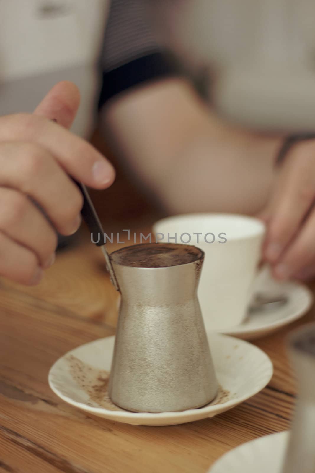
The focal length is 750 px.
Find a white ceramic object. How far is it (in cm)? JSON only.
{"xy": [97, 361], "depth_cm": 48.4}
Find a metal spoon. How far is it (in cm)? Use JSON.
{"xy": [267, 302], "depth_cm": 60.5}
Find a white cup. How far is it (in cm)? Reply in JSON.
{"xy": [220, 260], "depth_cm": 55.6}
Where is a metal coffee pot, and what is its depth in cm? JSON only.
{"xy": [159, 331], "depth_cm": 42.8}
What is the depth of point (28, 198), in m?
0.494
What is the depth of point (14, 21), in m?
0.868
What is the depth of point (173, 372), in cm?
42.7
